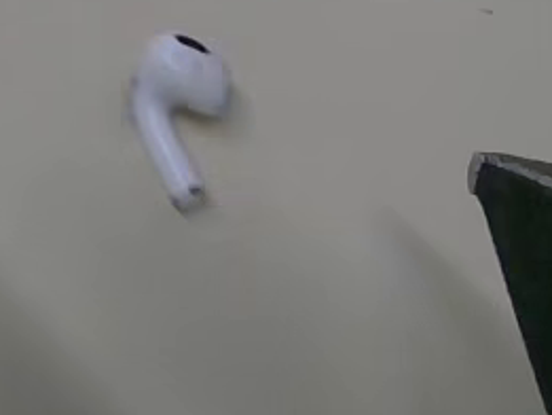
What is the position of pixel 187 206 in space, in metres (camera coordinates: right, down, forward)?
(-0.016, 0.000, 0.145)

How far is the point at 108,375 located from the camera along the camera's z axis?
0.420 ft

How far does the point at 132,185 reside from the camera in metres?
0.144

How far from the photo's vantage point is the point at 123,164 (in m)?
0.145

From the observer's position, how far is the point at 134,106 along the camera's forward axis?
0.149 meters

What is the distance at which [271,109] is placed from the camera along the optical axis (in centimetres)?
15.7

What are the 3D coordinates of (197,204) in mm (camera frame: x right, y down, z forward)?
(-14, -1, 146)

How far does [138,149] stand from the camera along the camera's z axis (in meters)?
0.147

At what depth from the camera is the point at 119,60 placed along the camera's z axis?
0.153 metres

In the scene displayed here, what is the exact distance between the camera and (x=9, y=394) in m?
0.121

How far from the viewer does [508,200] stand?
101mm
